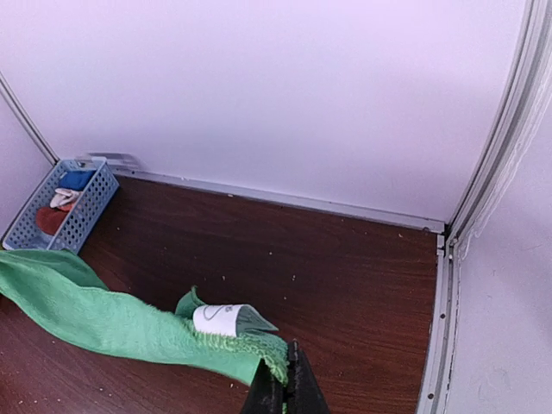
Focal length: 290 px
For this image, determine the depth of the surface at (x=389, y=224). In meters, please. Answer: I'd estimate 0.474 m.
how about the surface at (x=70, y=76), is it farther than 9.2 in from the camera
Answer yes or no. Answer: Yes.
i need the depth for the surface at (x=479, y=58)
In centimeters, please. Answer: It's about 24.6 cm away.
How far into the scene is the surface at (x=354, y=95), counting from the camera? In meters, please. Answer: About 0.349 m from the camera.
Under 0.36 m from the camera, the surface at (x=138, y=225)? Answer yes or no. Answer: No.
